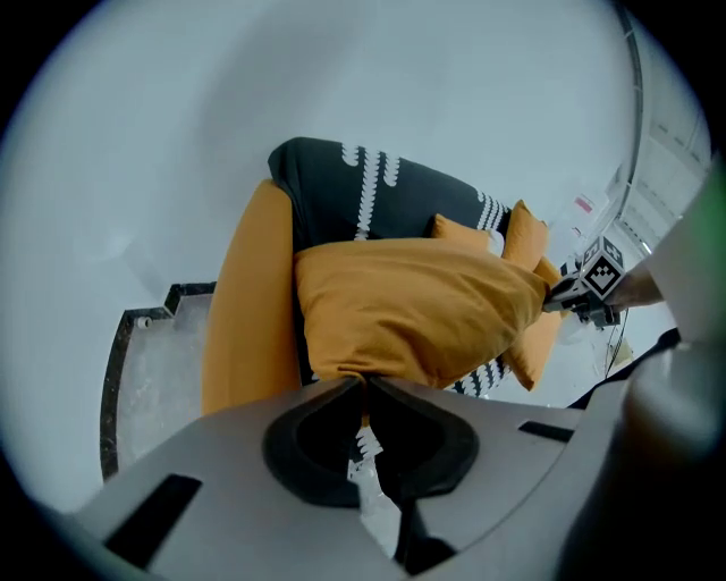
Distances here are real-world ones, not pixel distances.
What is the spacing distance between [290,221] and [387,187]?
0.318 m

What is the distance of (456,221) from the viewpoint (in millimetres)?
631

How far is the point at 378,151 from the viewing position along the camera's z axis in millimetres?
433

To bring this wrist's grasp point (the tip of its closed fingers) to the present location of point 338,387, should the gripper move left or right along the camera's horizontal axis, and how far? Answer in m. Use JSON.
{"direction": "left", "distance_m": 0.020}

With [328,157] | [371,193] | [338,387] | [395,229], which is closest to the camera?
[338,387]

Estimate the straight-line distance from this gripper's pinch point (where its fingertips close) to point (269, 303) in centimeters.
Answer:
14.9

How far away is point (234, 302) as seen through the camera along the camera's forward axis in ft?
0.562

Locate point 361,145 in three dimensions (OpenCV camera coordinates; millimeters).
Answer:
(1, -438, 423)

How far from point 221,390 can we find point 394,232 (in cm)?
60.1

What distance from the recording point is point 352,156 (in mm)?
403

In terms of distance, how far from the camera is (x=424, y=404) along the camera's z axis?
0.215 ft

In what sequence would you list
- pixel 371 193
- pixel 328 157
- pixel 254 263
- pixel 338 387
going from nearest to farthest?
pixel 338 387 < pixel 254 263 < pixel 328 157 < pixel 371 193

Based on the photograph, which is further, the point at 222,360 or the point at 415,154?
the point at 415,154

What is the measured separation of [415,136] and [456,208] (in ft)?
1.033

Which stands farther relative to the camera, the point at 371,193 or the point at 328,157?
the point at 371,193

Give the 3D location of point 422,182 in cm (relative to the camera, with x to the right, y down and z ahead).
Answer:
(20.9, -37.2, 50.6)

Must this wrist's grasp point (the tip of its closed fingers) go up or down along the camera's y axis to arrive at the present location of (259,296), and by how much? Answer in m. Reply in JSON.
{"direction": "up", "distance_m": 0.047}

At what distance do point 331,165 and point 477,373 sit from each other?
67.1 cm

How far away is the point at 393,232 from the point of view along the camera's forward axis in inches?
22.69

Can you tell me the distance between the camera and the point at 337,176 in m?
0.417

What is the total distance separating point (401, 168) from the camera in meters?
0.461

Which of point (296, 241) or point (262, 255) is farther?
point (296, 241)

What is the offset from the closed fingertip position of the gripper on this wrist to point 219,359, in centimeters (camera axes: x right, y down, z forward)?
(-14.2, 1.1, 2.0)

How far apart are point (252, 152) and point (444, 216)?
2.213ft

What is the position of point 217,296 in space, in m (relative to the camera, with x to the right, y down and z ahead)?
(-0.173, 0.006, 0.172)

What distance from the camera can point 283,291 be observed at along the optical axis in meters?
0.212

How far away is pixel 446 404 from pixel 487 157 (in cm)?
90.8
